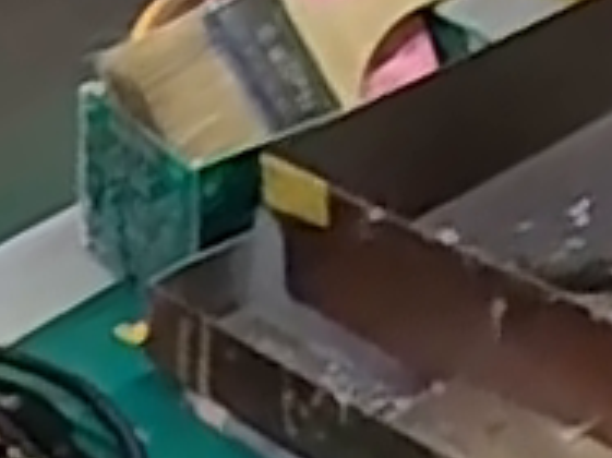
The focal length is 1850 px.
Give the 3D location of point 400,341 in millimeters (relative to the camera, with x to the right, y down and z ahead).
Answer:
(29, 35, 570)

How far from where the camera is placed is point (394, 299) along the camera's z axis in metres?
0.564

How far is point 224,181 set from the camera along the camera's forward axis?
593 millimetres

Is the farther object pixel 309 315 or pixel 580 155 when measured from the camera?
pixel 580 155

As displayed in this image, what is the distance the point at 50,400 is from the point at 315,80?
5.90 inches

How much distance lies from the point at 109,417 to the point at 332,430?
77 millimetres

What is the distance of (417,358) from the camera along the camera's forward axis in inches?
22.32

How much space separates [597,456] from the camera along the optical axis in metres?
0.516

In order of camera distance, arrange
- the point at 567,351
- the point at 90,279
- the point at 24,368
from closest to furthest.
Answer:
the point at 567,351, the point at 24,368, the point at 90,279

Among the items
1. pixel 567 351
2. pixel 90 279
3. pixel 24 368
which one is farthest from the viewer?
pixel 90 279

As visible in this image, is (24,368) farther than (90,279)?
No

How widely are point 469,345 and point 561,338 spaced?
0.112ft

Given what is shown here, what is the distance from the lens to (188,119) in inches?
24.12

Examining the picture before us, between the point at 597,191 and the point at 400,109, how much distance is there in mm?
90

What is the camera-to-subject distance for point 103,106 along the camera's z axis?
61.7 cm

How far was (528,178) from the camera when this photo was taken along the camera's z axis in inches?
26.87

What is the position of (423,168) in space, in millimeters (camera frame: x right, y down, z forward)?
(41, -21, 650)

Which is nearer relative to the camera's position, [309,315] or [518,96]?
[309,315]

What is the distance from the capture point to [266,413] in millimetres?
552

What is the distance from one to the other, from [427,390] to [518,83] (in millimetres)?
168

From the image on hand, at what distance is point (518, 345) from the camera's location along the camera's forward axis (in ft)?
1.747

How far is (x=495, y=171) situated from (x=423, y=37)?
0.056 m

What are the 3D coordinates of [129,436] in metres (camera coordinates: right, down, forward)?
(-0.054, 0.064, 0.566)
